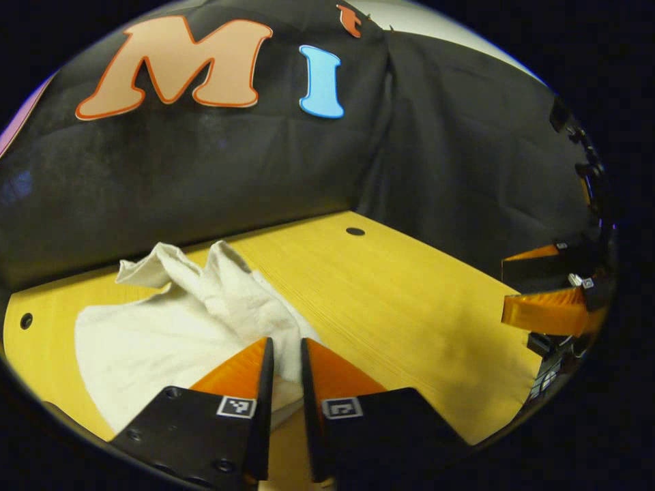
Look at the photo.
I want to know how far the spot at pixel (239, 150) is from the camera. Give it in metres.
From the viewpoint of this photo, the spot at pixel (239, 150) is 0.361 m away.
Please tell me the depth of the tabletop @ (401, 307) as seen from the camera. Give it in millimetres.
Relative to the camera, the tabletop @ (401, 307) sits at a depth of 359 mm.
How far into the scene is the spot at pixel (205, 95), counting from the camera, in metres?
The distance from the camera to the spot at pixel (205, 95) is 0.250 m.
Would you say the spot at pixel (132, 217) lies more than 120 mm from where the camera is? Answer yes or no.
yes
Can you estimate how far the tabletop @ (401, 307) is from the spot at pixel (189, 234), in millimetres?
distance from the spot at pixel (189, 234) to the tabletop @ (401, 307) is roughly 424 mm
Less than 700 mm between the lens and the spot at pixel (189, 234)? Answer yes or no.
yes
